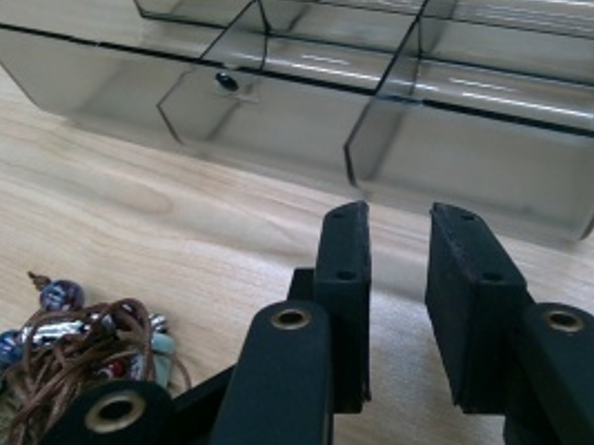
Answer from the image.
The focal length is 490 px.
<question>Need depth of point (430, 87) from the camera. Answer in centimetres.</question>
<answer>16.6cm</answer>
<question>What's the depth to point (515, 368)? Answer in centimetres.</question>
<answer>6.7cm</answer>
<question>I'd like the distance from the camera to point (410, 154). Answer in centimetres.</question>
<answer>11.5cm</answer>
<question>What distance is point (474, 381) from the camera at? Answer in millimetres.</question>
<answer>73mm</answer>
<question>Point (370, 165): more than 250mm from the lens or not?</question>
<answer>No</answer>
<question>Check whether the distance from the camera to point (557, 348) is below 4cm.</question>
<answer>No</answer>
